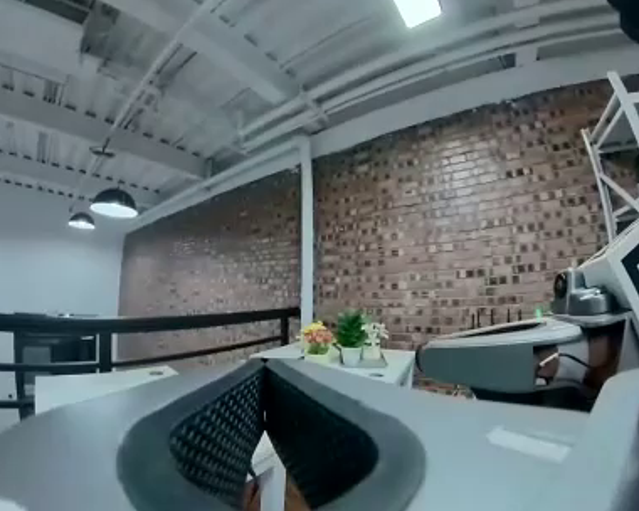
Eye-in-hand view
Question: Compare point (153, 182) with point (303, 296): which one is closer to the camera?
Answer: point (303, 296)

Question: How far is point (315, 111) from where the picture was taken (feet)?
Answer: 6.3

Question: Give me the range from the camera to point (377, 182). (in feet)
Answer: 6.7

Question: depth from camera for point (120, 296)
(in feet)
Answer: 15.1

